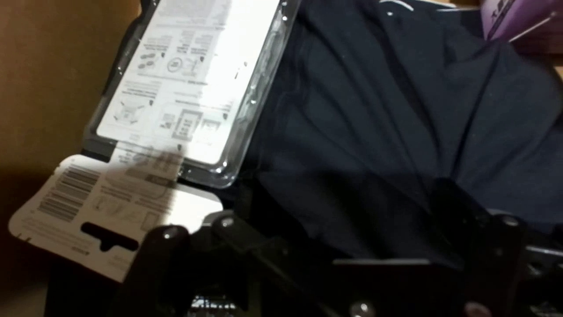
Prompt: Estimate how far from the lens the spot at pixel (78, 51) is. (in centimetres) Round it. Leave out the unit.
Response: 21

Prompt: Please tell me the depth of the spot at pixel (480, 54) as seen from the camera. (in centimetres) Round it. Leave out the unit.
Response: 18

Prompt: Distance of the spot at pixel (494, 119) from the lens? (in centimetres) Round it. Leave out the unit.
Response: 17

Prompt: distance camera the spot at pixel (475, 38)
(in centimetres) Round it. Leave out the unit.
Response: 18

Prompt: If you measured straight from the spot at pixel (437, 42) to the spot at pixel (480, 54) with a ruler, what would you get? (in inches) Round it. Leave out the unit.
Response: 1

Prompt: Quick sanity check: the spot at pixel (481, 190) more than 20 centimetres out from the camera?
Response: No

